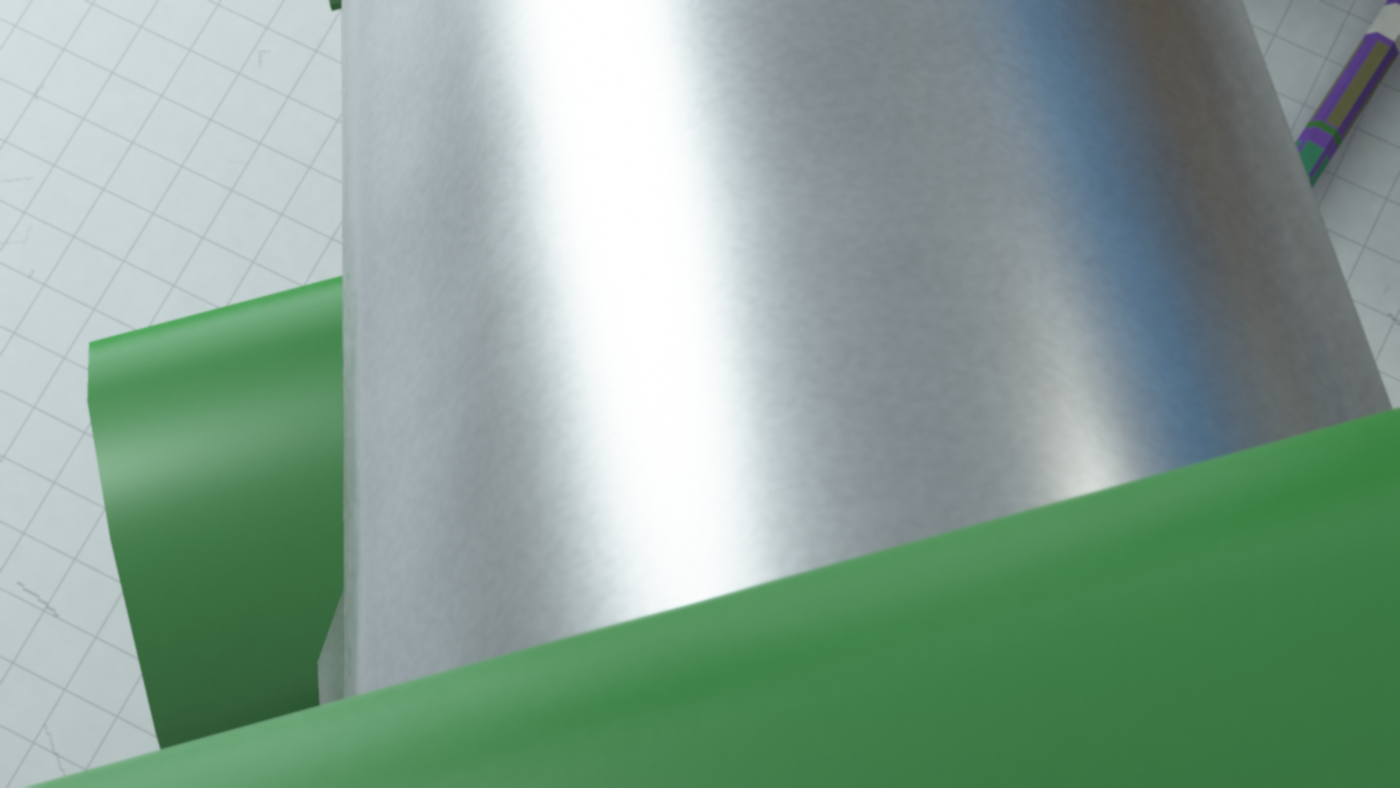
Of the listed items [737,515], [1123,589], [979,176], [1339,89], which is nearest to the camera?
[1123,589]

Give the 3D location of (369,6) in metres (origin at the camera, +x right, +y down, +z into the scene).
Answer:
(-0.028, -0.033, 0.268)

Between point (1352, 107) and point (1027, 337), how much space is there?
0.46 m

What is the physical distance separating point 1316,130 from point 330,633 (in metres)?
0.33

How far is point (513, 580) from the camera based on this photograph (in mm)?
199

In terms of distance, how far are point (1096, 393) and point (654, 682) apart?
0.04 metres

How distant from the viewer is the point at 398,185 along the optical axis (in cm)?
24.5

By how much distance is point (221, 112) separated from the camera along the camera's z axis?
64.6cm

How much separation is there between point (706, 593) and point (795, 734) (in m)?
0.03

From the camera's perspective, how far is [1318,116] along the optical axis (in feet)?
2.10

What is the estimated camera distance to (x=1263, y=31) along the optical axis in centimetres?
65.2

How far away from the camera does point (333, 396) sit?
379mm

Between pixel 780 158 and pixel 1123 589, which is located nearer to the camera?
pixel 1123 589

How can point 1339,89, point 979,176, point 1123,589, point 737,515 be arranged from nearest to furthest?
point 1123,589, point 737,515, point 979,176, point 1339,89

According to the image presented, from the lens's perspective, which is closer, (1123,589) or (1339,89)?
(1123,589)

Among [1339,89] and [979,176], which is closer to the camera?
[979,176]

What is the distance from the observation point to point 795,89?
0.726 feet

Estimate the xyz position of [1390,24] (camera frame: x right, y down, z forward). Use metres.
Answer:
(0.143, -0.076, 0.644)

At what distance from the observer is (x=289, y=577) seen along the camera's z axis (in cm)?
36.6

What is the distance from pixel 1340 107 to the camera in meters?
0.64

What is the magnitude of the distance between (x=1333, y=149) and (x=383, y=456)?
17.41 inches

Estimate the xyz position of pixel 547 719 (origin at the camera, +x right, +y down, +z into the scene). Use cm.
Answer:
(-0.8, 1.8, 17.2)
